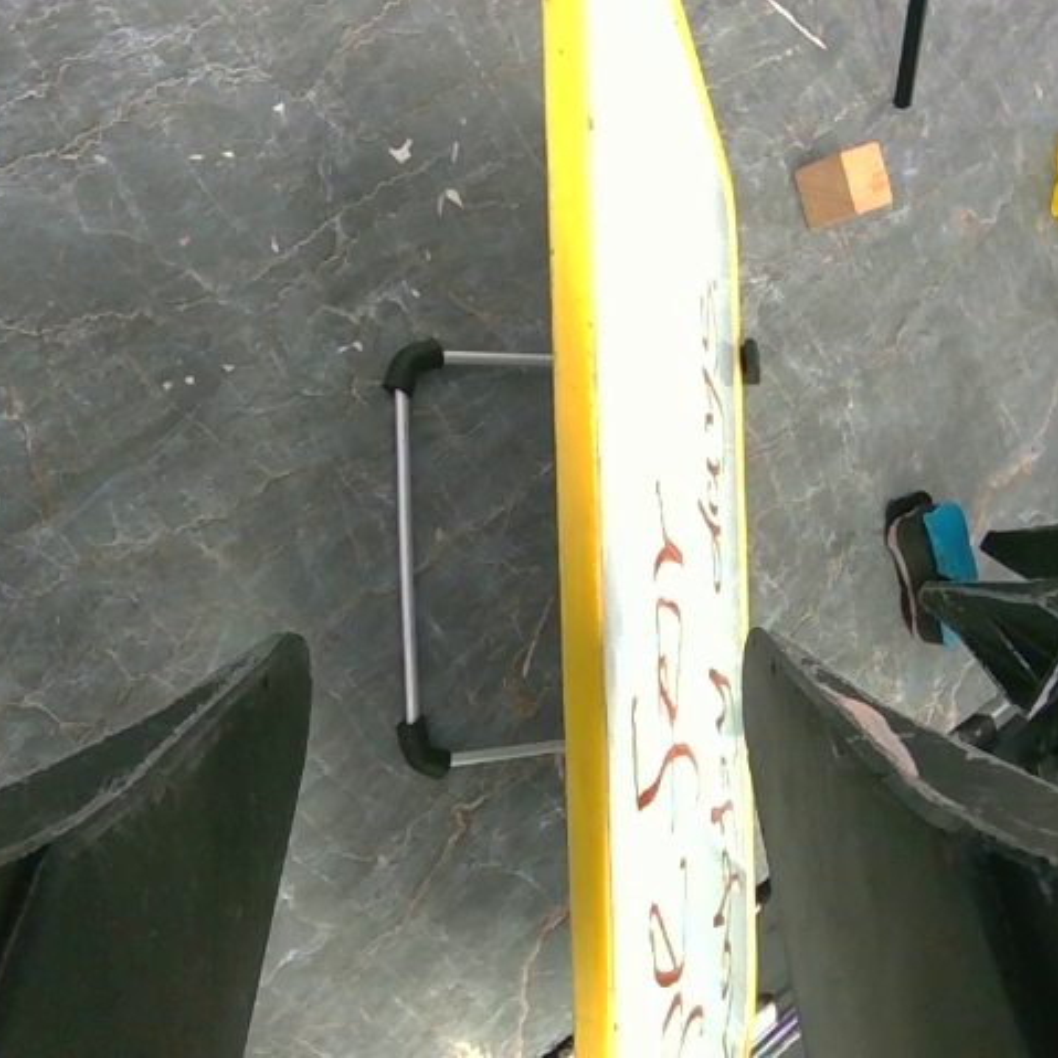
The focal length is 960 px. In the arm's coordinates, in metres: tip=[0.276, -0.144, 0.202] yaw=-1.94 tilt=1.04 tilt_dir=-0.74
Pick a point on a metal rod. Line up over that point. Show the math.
Metal rod: at (405, 504)
Where the gripper would land: (223, 618)
Offset right in the image ≈ 0.065 m
Offset up in the image ≈ 0.040 m
Image right, in the arm's axes = (cos(yaw), sin(yaw)) = (cos(-1.94), sin(-1.94)) = (-0.361, -0.933)
Image up, in the arm's axes = (-sin(yaw), cos(yaw)) = (0.933, -0.361)
Move = offset right * image right + offset up * image up = 0.065 * (-0.361, -0.933) + 0.040 * (0.933, -0.361) = (0.014, -0.075) m
New position = tip + move = (0.276, -0.144) + (0.014, -0.075) = (0.290, -0.219) m
Distance to move = sqrt(0.014^2 + (-0.075)^2) = 0.076 m
Lined up before moving (within 0.02 m)? 0.076 >= 0.02, so no
